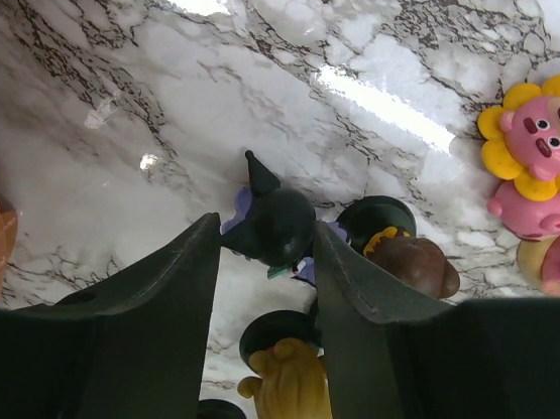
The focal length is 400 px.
Please report the left/right offset of the pink pig toy at <536, 222> from the gripper. [centimetres] right: 12.4 cm
Along the direction of approach, how far does the pink pig toy at <536, 222> lie ahead of the tips? [centimetres] around 2.0 cm
Robot, is the brown-haired figurine at <379, 225> under 4 cm from your finger tips? Answer yes or no. no
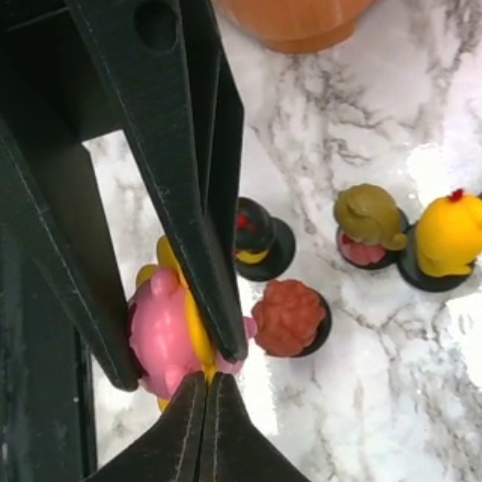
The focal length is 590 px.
Please report the left/right offset of the pink-and-yellow toy at <172, 344> from the gripper. [centimetres] left: 0.9 cm
Along the direction of approach, how far does the pink-and-yellow toy at <172, 344> lie ahead of the tips? [centimetres] around 0.8 cm
